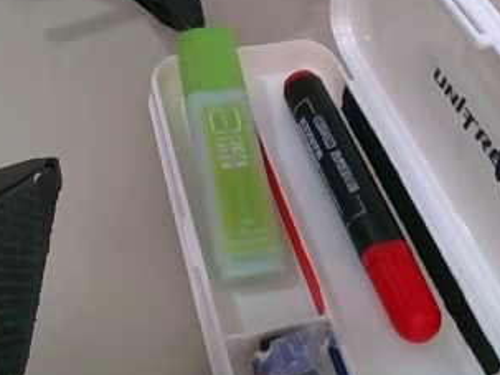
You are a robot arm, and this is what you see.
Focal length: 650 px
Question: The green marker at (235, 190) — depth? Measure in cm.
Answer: I'd estimate 24.8 centimetres.

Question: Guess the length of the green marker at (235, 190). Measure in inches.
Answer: Around 4.2 inches, longest side.

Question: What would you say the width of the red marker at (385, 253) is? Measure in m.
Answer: About 0.018 metres.

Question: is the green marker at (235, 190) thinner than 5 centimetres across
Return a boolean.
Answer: True

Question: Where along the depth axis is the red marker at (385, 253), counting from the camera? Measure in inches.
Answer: Maybe 9.2 inches.

